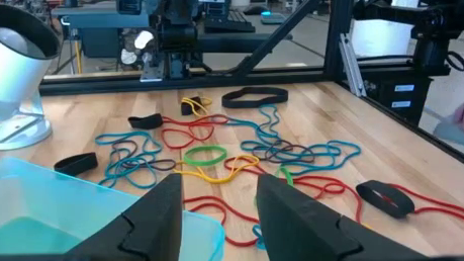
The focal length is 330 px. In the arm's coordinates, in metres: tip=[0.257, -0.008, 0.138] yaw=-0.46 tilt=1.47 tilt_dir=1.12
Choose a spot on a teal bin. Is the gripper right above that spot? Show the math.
Teal bin: pixel (16, 208)
Spot straight below the gripper: below the image
Offset right in the image ≈ -0.221 m
Offset up in the image ≈ 0.211 m
Image right, in the arm's axes = (cos(yaw), sin(yaw)) = (cos(-0.46), sin(-0.46)) = (0.896, -0.444)
Image up, in the arm's axes = (-sin(yaw), cos(yaw)) = (0.444, 0.896)
Move = offset right × image right + offset up × image up = -0.221 × (0.896, -0.444) + 0.211 × (0.444, 0.896) = (-0.104, 0.287) m
Goal = tip + move = (0.257, -0.008) + (-0.104, 0.287) = (0.153, 0.279) m
Length of the move = √((-0.104)² + 0.287²) = 0.305 m
Lined up (within 0.02 m)? 0.305 ≥ 0.02, so no
